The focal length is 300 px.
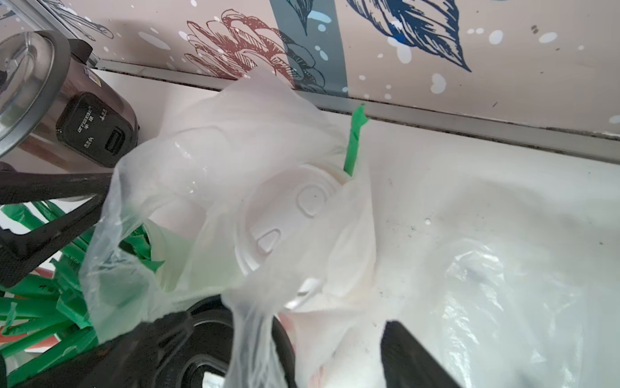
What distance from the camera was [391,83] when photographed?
15.91 inches

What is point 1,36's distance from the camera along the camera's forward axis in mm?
495

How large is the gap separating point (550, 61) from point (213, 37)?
0.415 metres

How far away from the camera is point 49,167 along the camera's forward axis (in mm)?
359

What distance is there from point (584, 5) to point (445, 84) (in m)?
0.129

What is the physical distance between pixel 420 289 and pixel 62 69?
472mm

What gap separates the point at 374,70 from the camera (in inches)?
15.54

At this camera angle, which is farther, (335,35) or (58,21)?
(58,21)

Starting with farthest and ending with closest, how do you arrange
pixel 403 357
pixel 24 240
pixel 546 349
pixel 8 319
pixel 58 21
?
pixel 58 21 > pixel 546 349 > pixel 8 319 > pixel 24 240 > pixel 403 357

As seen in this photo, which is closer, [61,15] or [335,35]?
[335,35]

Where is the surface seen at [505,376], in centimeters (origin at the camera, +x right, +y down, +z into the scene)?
(16.0, 14.0, 29.5)

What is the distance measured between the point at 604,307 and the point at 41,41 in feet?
2.110

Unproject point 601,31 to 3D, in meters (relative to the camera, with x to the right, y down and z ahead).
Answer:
(0.239, -0.127, 0.276)

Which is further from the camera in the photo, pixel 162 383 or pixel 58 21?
pixel 58 21

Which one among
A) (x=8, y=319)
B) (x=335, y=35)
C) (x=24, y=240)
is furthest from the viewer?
(x=335, y=35)

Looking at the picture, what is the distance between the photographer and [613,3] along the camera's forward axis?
256 millimetres

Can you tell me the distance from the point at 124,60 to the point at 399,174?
622 millimetres

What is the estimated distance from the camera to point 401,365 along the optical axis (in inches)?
3.56

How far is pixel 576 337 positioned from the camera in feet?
0.970

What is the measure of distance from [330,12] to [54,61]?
0.342 metres

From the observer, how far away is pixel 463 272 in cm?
32.7

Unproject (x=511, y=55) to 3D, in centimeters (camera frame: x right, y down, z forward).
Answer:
(19.6, -12.9, 32.1)

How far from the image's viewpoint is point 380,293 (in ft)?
1.102
